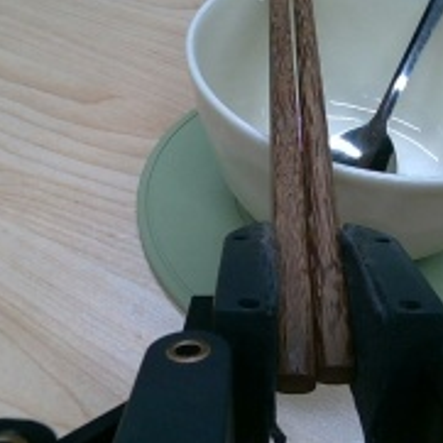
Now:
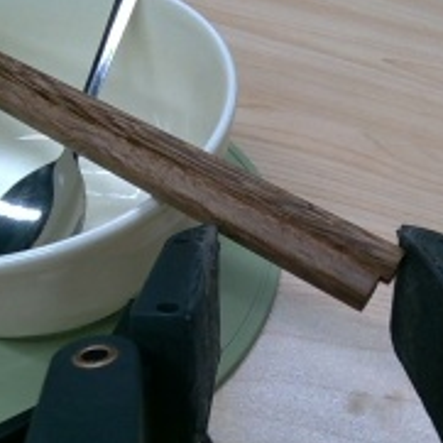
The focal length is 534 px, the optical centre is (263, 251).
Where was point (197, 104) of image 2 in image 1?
out of view
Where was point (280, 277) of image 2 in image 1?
out of view
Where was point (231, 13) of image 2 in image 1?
out of view
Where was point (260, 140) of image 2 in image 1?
out of view
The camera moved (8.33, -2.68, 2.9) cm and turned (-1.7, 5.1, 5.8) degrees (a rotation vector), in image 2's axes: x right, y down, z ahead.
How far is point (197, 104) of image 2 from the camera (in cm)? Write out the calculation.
Same point in image 1: out of view, so can't triangulate
Depth by eye ≈ 16.7 cm
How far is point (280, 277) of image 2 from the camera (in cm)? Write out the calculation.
Same point in image 1: out of view, so can't triangulate
Depth by eye ≈ 18.8 cm
